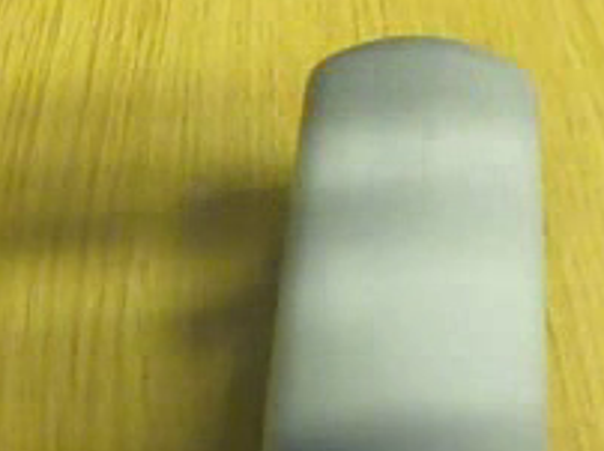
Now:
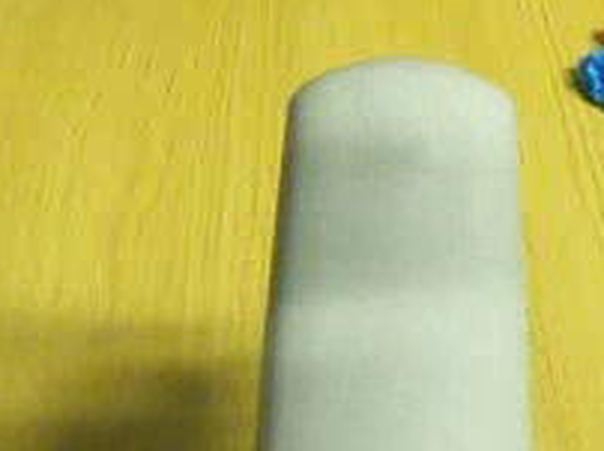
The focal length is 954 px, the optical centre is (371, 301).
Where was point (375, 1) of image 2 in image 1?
out of view
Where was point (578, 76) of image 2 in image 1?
out of view
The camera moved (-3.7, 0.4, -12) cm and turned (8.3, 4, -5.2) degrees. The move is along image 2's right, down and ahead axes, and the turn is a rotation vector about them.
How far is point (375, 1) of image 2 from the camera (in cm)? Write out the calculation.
Same point in image 1: out of view, so can't triangulate
Estimated depth ≈ 44.7 cm
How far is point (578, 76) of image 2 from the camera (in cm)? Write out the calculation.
Same point in image 1: out of view, so can't triangulate
Estimated depth ≈ 41.7 cm
